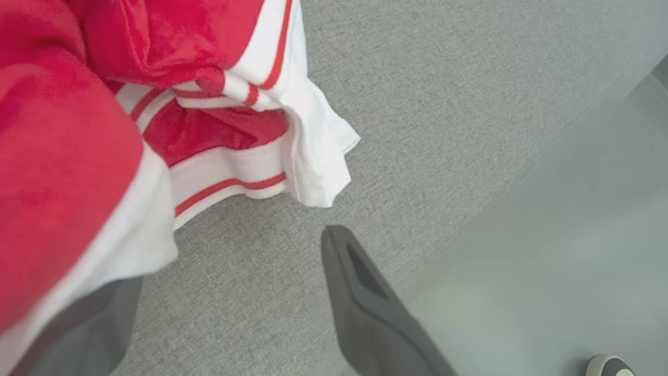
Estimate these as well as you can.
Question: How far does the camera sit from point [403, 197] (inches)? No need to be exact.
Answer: around 10 inches

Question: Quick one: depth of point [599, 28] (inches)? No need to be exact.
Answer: around 16 inches

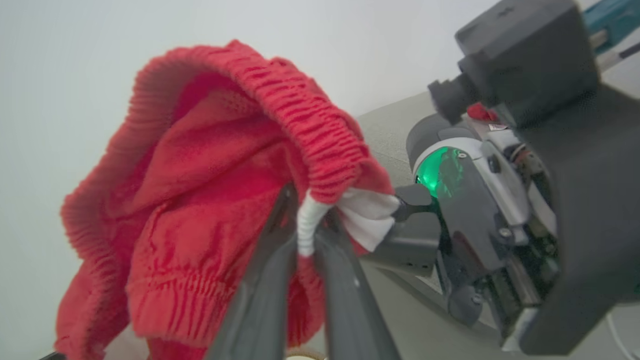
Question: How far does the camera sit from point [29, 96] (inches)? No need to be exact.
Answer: around 15 inches

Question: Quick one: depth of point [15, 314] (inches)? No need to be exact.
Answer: around 18 inches

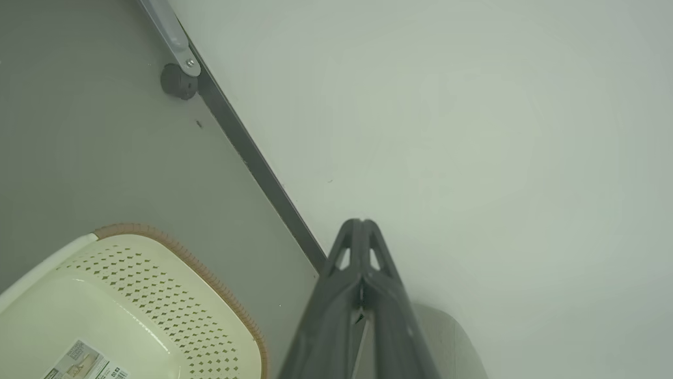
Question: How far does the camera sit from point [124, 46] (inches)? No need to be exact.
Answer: around 23 inches

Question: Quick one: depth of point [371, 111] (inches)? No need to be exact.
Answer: around 24 inches

